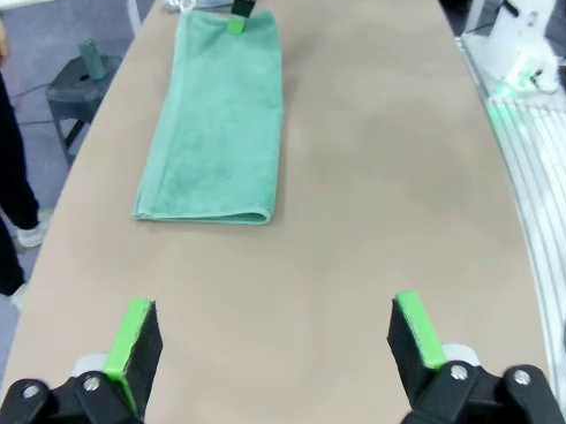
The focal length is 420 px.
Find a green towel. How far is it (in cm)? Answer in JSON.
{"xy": [217, 115], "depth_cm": 58.0}
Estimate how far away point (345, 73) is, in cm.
63.7
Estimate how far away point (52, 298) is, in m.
0.422
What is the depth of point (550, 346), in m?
0.503
